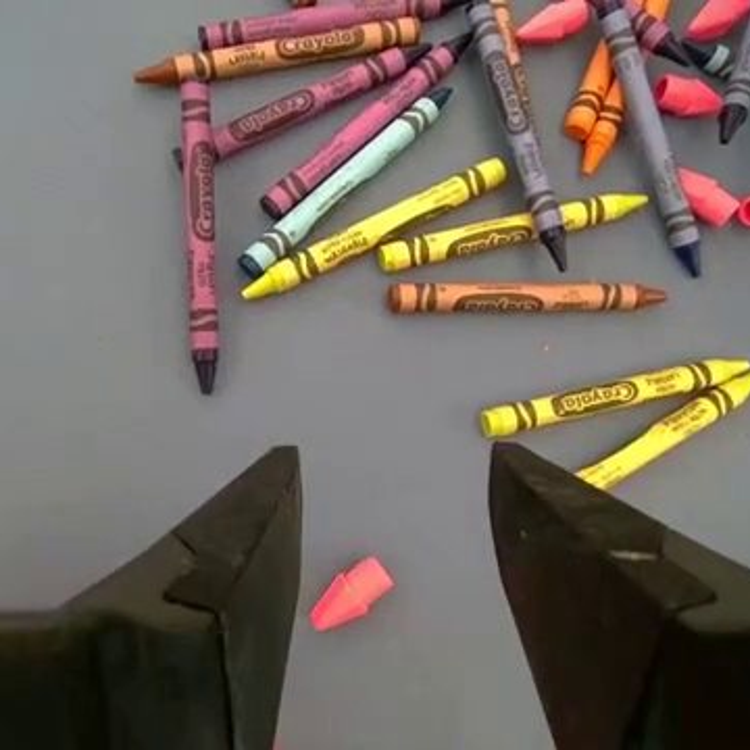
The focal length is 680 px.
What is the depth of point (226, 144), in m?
0.207
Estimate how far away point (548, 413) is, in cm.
20.7
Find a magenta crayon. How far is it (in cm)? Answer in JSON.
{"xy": [436, 63], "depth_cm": 21.6}
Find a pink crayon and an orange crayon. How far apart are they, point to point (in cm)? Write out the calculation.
Pink crayon: pixel (305, 103), depth ≈ 21.0 cm
Orange crayon: pixel (411, 298), depth ≈ 20.6 cm
Difference in the image plane ≈ 6.9 cm
Depth difference = 21.0 - 20.6 = 0.4 cm
Distance = √(difference in the image plane² + depth difference²) = √(6.9² + 0.4²) = 6.9 cm
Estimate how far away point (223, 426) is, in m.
0.201
